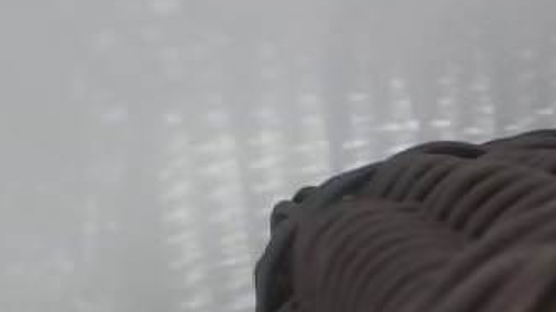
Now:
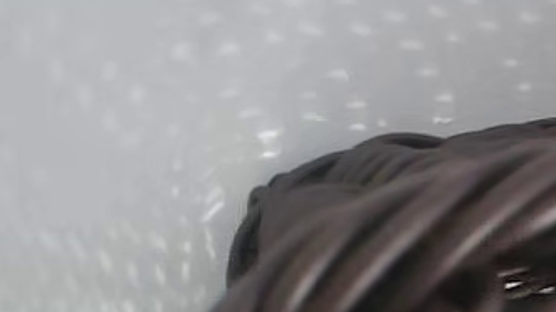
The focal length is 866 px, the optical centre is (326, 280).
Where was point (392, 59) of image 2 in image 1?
[403, 58]
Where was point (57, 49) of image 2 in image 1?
[97, 41]
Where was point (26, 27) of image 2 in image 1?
[69, 20]
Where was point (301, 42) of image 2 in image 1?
[319, 40]
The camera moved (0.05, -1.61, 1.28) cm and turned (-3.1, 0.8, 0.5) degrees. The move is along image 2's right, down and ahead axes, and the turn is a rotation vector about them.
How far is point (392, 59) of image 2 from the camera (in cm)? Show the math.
Same point in image 1: (403, 58)
Lens distortion: small
With the camera's turn undone = (403, 58) rotated by (3.1, -0.8, -0.5) degrees = (390, 7)
Parallax in y = 7 - 59 = -52 px
Pixels from centre = 7 - 280 = -273 px
Depth = (focal length · move down - pixels from centre · move ahead) / parallax = (866 · (-1.61) - (-273) · 1.28) / (-52) = (-1394.26 - (-349.44)) / (-52) = -1044.82 / (-52) = 20.1 cm
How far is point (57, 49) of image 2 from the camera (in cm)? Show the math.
Same point in image 1: (97, 41)
Lens distortion: small
With the camera's turn undone = (97, 41) rotated by (3.1, -0.8, -0.5) degrees = (78, -9)
Parallax in y = -9 - 49 = -58 px
Pixels from centre = -9 - 280 = -289 px
Depth = (focal length · move down - pixels from centre · move ahead) / parallax = (866 · (-1.61) - (-289) · 1.28) / (-58) = (-1394.26 - (-369.92)) / (-58) = -1024.34 / (-58) = 17.7 cm
